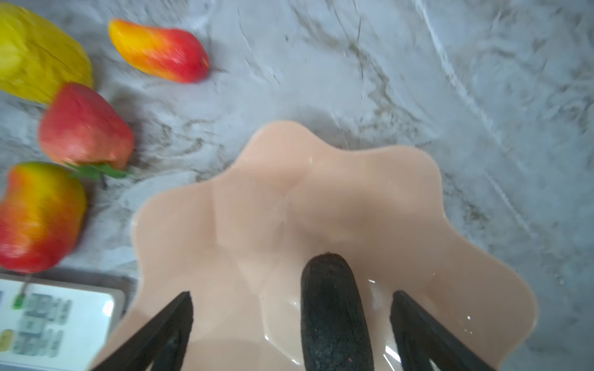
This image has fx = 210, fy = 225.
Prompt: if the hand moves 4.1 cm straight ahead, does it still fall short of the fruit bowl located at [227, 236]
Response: Yes.

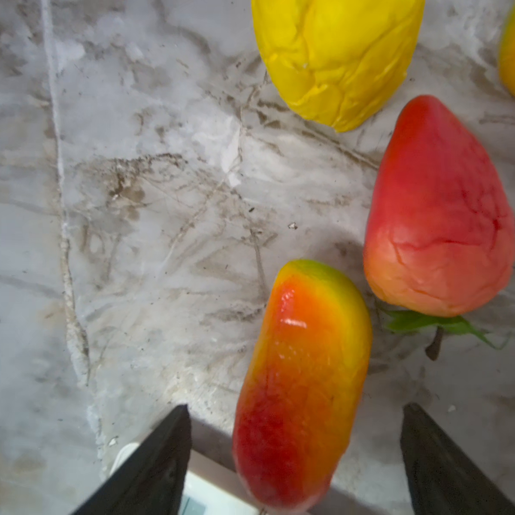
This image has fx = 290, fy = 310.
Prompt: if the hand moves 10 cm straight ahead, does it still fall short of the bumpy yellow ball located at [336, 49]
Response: No.

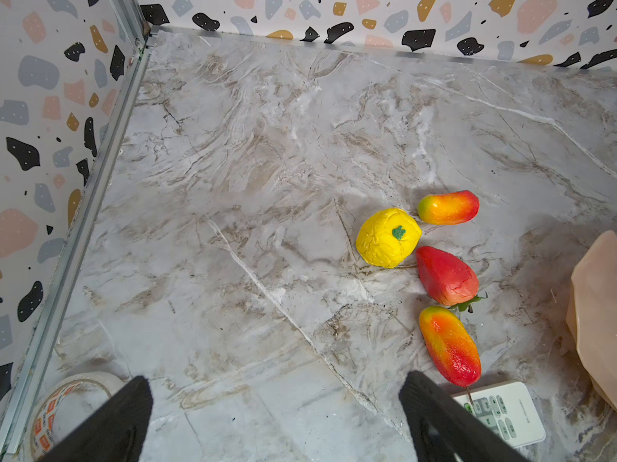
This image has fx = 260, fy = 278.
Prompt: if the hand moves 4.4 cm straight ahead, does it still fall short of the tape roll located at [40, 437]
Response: Yes.

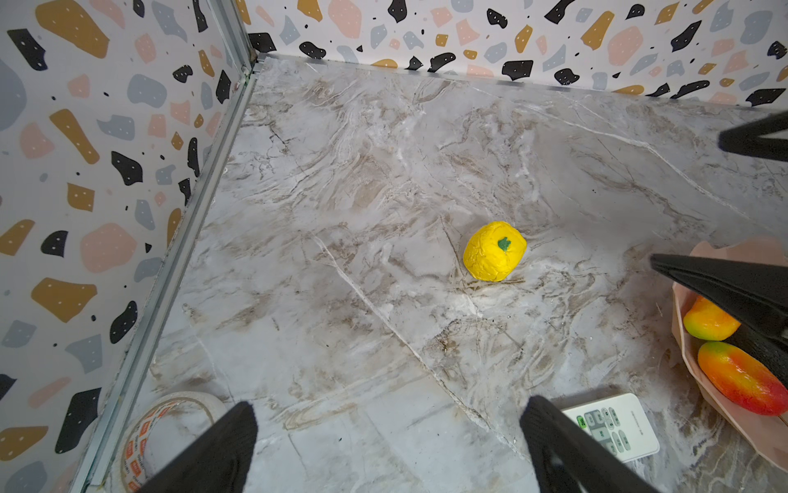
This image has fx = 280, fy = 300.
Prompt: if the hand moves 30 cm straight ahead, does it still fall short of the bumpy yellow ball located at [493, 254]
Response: No.

